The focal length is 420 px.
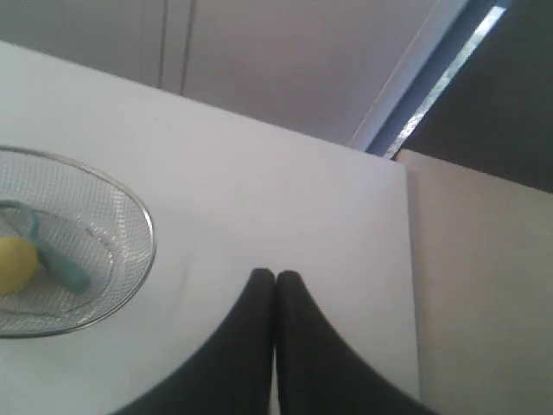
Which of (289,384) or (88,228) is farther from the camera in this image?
(88,228)

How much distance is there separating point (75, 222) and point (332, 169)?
408 mm

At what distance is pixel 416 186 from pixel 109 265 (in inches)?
20.89

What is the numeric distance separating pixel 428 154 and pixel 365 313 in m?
0.669

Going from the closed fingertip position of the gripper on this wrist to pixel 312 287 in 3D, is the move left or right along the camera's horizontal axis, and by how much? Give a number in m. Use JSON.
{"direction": "right", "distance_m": 0.052}

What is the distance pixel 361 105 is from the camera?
1129mm

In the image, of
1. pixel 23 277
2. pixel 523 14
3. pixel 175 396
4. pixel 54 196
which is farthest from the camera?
pixel 523 14

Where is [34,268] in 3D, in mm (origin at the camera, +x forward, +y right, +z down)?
(490, -274, 90)

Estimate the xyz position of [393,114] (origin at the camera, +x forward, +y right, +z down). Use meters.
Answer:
(1.158, 0.320, -0.204)

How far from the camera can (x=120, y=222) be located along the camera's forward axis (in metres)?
0.536

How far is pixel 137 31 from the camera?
3.322 feet

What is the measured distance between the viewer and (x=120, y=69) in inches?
43.59

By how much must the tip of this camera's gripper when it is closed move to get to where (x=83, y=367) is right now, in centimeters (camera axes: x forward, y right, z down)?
(34.5, -20.7, 16.0)

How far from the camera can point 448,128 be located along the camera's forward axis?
106.3 centimetres

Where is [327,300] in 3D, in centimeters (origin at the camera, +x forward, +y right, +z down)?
(58.2, 7.0, 15.1)

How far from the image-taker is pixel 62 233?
54.3cm

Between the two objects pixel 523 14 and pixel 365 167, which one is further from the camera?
pixel 523 14

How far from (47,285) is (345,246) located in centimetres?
39.8

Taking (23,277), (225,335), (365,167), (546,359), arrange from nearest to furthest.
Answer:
(225,335), (23,277), (546,359), (365,167)

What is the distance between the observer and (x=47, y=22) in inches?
40.08

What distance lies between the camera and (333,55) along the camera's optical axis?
1.021m

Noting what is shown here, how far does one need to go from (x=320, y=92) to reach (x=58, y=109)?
643 mm

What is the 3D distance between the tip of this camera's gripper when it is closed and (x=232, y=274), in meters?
0.461

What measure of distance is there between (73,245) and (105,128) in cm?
21.3

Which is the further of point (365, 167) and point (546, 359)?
point (365, 167)

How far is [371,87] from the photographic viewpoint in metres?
1.085

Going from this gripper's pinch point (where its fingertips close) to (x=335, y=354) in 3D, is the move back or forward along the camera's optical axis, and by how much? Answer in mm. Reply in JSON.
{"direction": "back", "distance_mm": 44}
